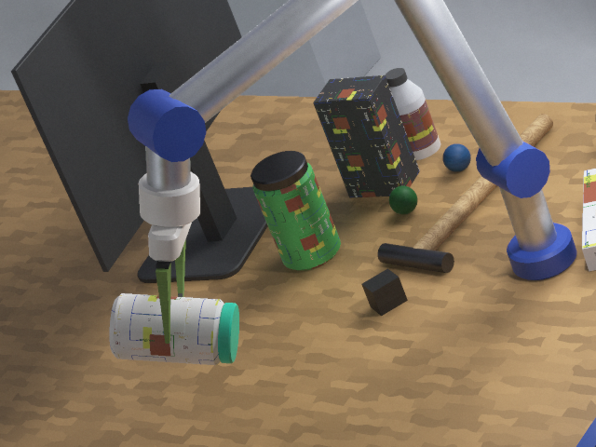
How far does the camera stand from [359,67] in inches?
200.73

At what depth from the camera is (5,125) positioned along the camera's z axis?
3713 mm

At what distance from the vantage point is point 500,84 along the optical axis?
486.9cm

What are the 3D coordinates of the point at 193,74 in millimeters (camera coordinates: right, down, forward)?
(-150, -214, 3131)

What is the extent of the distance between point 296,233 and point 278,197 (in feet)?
0.198

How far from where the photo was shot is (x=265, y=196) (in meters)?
2.939

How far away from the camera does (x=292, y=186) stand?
9.613ft

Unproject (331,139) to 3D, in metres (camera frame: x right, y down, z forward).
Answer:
(0.048, -0.118, 3.070)

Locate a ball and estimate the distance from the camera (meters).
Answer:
[403,200], 3.010 meters

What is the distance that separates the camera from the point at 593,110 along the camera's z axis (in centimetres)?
310.1

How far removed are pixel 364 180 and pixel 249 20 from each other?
6.447 ft

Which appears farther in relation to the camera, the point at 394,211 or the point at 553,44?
the point at 553,44

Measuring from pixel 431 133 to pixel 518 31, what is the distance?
1964 mm

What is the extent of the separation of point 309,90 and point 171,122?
262.4cm

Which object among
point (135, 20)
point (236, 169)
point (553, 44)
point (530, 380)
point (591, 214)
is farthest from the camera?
point (553, 44)

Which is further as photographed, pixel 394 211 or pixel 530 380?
pixel 394 211

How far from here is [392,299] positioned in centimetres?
284.3

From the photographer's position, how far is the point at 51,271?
3237mm
